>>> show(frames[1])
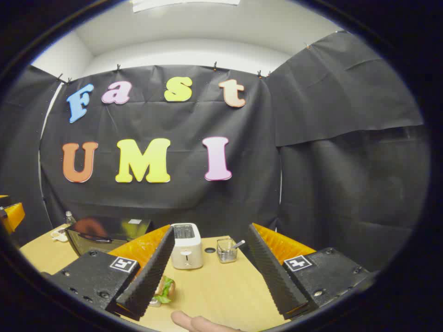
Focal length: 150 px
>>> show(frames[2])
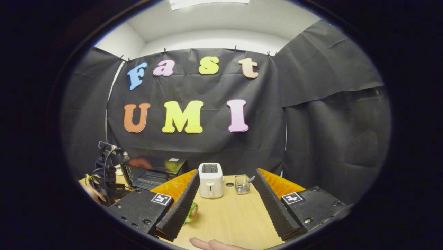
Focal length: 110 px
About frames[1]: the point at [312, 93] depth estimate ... 25.7 inches.
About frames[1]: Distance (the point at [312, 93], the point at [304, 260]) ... 37.1 inches.
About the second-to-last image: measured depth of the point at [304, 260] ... 2.4 inches.
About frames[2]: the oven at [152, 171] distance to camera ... 16.1 inches.
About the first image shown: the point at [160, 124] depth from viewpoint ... 33.7 inches.
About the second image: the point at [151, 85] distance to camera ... 35.6 inches.
